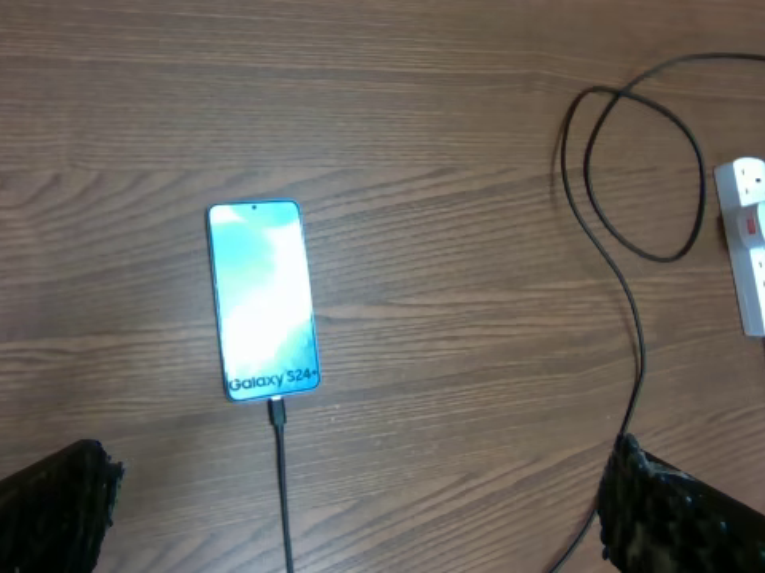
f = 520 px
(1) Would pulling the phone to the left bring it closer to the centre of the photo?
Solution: no
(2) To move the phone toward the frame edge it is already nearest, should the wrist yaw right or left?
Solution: right
